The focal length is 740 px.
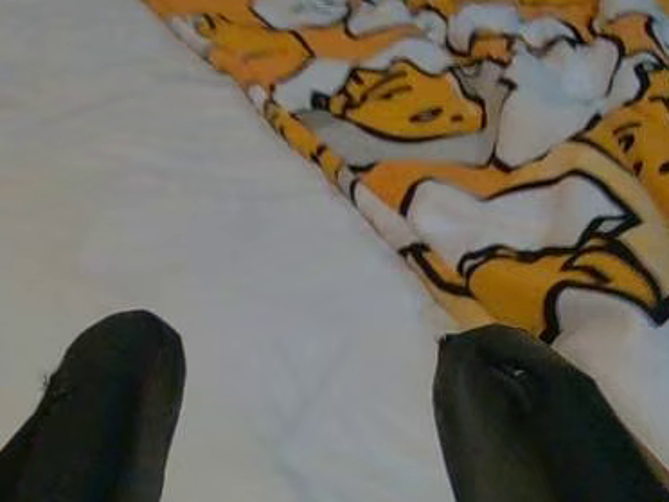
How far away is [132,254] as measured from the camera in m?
0.452

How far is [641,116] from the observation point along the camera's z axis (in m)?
0.475

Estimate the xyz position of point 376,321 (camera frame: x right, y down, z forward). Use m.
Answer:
(0.022, 0.038, 0.392)

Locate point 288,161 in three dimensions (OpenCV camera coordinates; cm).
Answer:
(-3.4, -6.4, 53.7)

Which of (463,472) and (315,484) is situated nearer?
(463,472)

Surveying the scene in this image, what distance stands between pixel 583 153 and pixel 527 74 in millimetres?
148

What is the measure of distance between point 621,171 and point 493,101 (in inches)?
6.67

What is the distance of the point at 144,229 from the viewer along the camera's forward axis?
0.475 metres

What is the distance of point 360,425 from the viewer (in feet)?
1.099

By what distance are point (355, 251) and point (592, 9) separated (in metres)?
0.399

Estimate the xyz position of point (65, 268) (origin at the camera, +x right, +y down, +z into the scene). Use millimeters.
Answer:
(-168, 12, 444)

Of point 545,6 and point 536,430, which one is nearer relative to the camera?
point 536,430

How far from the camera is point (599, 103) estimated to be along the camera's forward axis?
0.516 meters

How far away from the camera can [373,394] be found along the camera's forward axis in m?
0.350

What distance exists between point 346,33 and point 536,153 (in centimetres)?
31.8

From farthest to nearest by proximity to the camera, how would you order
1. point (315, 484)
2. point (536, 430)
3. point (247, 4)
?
1. point (247, 4)
2. point (315, 484)
3. point (536, 430)

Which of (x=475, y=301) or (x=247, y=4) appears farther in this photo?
(x=247, y=4)

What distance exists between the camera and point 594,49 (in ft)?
1.972

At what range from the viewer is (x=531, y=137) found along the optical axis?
1.538 ft

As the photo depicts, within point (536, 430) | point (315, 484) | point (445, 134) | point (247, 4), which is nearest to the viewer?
point (536, 430)

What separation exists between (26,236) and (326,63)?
0.297m

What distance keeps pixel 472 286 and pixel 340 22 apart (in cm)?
44.7

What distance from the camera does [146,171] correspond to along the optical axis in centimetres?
53.9
